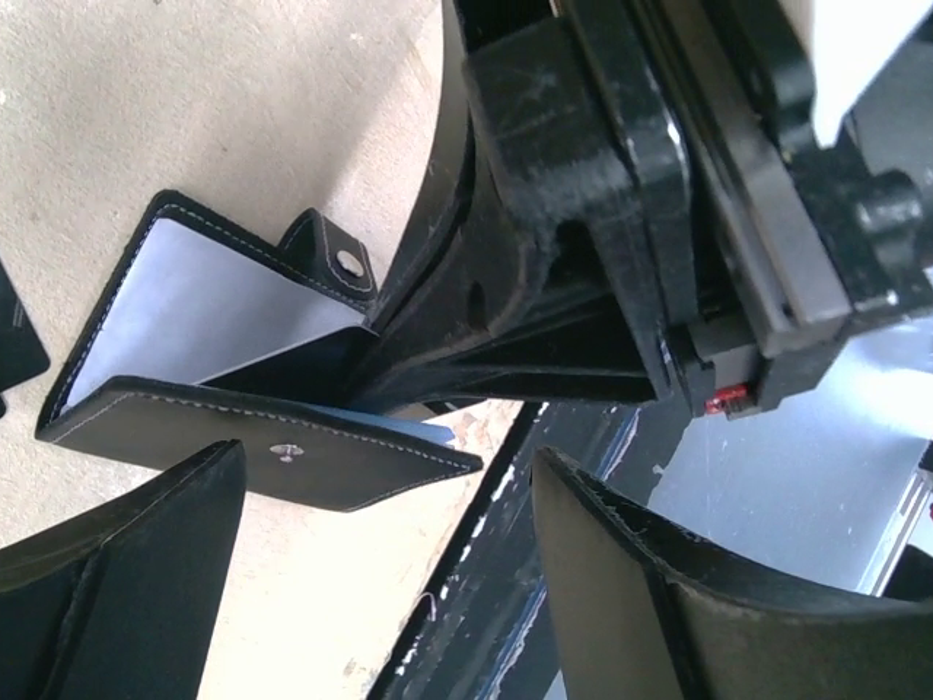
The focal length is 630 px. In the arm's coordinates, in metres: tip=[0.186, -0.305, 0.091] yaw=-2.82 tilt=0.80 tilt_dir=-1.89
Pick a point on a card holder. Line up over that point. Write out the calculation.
Card holder: at (226, 336)
Where the gripper would land: (362, 442)
Error right in the image ≈ -0.016 m
Error up in the image ≈ 0.017 m
Image right, in the arm's axes = (cos(yaw), sin(yaw)) = (cos(-2.82), sin(-2.82)) = (-0.949, -0.316)
Image up, in the arm's axes = (-sin(yaw), cos(yaw)) = (0.316, -0.949)
Move = error right × image right + error up × image up = -0.016 × (-0.949, -0.316) + 0.017 × (0.316, -0.949) = (0.021, -0.011) m
New position = tip + move = (0.186, -0.305) + (0.021, -0.011) = (0.207, -0.316) m
Length of the move = √(0.021² + (-0.011)²) = 0.024 m
Lined up before moving (within 0.02 m)? 0.024 ≥ 0.02, so no
